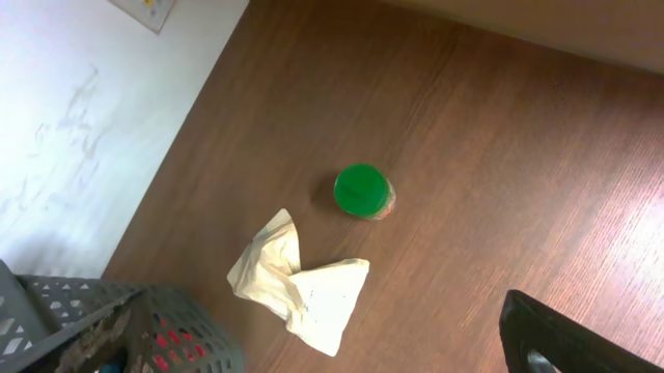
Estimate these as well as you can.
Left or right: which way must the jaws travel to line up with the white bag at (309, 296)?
left
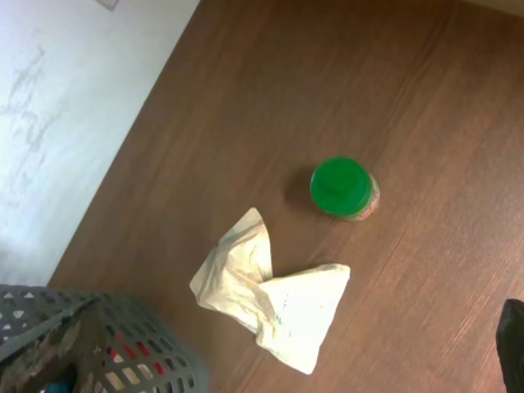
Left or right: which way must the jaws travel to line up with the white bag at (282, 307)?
left
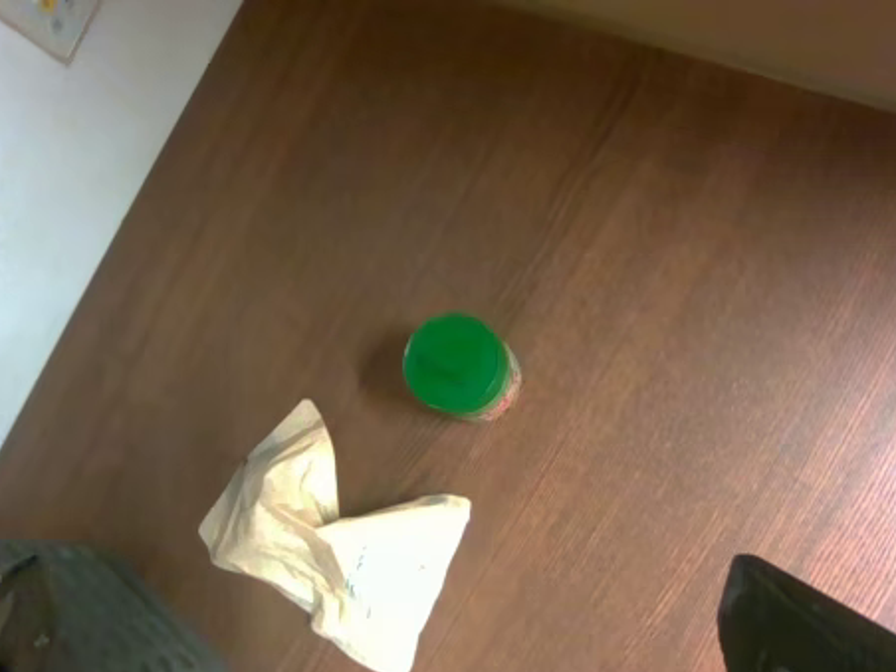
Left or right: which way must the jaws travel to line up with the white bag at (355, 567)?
left
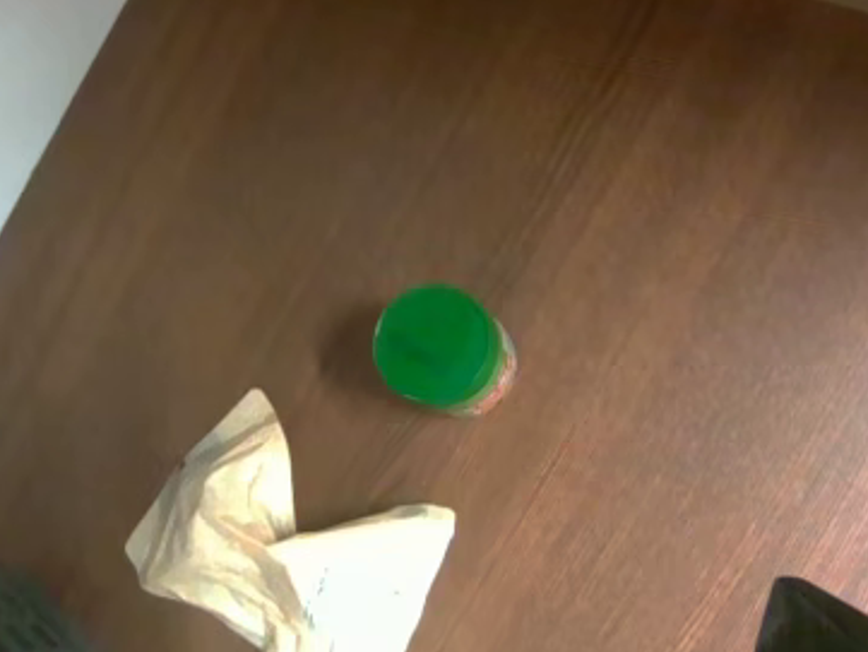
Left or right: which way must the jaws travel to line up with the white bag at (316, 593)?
left
